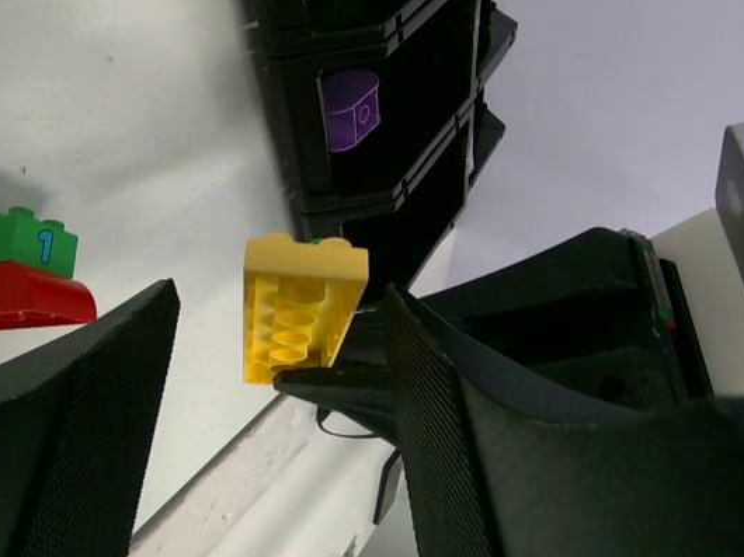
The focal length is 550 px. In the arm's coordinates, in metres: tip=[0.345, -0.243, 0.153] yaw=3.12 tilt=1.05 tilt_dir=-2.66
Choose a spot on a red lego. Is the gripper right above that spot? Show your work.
Red lego: pixel (9, 295)
Spot straight below the gripper: (271, 288)
Error right in the picture: about -0.022 m
Error up in the picture: about -0.028 m
Picture right, in the arm's axes = (cos(yaw), sin(yaw)) = (cos(3.12), sin(3.12)) = (-1.000, 0.022)
Picture up, in the arm's axes = (-sin(yaw), cos(yaw)) = (-0.022, -1.000)
Move = error right * picture right + error up * picture up = -0.022 * (-1.000, 0.022) + (-0.028) * (-0.022, -1.000) = (0.023, 0.028) m
Goal = tip + move = (0.345, -0.243) + (0.023, 0.028) = (0.368, -0.215) m
Length of the move = sqrt(0.023^2 + 0.028^2) = 0.036 m
Lined up (within 0.02 m)? 0.036 >= 0.02, so no
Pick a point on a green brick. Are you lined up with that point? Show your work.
Green brick: pixel (14, 236)
Spot straight below the gripper: (271, 288)
Error right in the picture: about -0.010 m
Error up in the picture: about -0.013 m, ignoring height (the point only appears above the landing spot because of the viewpoint)
Picture right, in the arm's axes = (cos(yaw), sin(yaw)) = (cos(3.12), sin(3.12)) = (-1.000, 0.022)
Picture up, in the arm's axes = (-sin(yaw), cos(yaw)) = (-0.022, -1.000)
Move = error right * picture right + error up * picture up = -0.010 * (-1.000, 0.022) + (-0.013) * (-0.022, -1.000) = (0.010, 0.013) m
Goal = tip + move = (0.345, -0.243) + (0.010, 0.013) = (0.355, -0.230) m
Length of the move = sqrt(0.010^2 + 0.013^2) = 0.016 m
Lined up (within 0.02 m)? 0.016 < 0.02, so yes
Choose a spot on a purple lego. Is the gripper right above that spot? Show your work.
Purple lego: pixel (351, 89)
Spot straight below the gripper: (271, 288)
Error right in the picture: about 0.240 m
Error up in the picture: about 0.000 m
Picture right, in the arm's axes = (cos(yaw), sin(yaw)) = (cos(3.12), sin(3.12)) = (-1.000, 0.022)
Picture up, in the arm's axes = (-sin(yaw), cos(yaw)) = (-0.022, -1.000)
Move = error right * picture right + error up * picture up = 0.240 * (-1.000, 0.022) + 0.000 * (-0.022, -1.000) = (-0.240, 0.005) m
Goal = tip + move = (0.345, -0.243) + (-0.240, 0.005) = (0.105, -0.238) m
Length of the move = sqrt((-0.240)^2 + 0.005^2) = 0.240 m
Lined up (within 0.02 m)? 0.240 >= 0.02, so no
